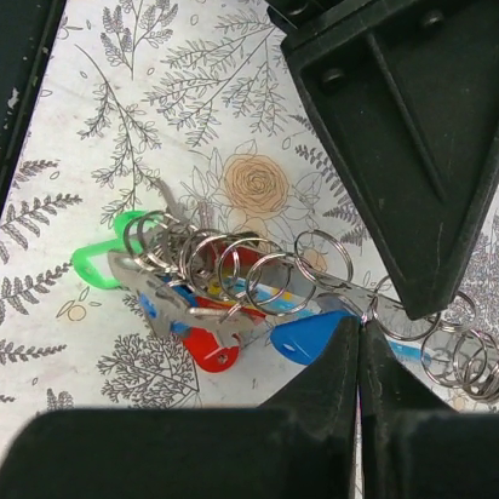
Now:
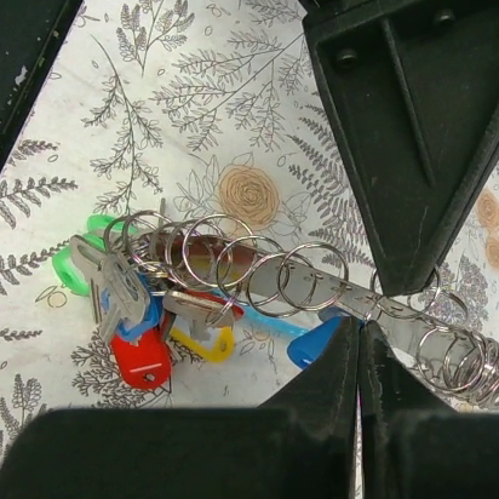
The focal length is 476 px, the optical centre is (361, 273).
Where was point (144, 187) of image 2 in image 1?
[148, 190]
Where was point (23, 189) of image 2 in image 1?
[30, 210]
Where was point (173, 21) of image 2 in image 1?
[157, 16]
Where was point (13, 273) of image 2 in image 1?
[32, 292]
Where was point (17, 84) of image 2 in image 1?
[10, 107]
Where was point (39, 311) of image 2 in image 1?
[61, 327]
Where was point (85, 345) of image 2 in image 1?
[109, 354]
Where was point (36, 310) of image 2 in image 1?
[58, 326]
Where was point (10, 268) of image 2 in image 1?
[28, 288]
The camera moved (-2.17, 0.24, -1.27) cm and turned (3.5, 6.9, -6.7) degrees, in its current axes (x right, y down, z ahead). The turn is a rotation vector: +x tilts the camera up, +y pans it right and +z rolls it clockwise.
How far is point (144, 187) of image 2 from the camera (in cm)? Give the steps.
Match in image 1: (148, 190)
Lens distortion: small
Without the rotation = (148, 190) rotated by (-3.5, -6.9, 6.7) degrees = (88, 186)
Parallax in x = 88 - 144 = -56 px
Pixels from centre = 88 - 361 = -273 px
Depth = (focal length × move right - pixels from centre × move ahead) / parallax = (476 × (-2.17) - (-273) × (-1.27)) / (-56) = (-1032.92 - 346.71) / (-56) = -1379.63 / (-56) = 24.6 cm
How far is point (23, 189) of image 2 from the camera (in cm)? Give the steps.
Match in image 1: (30, 210)
Lens distortion: too large to triangulate
Depth ≈ 21.2 cm
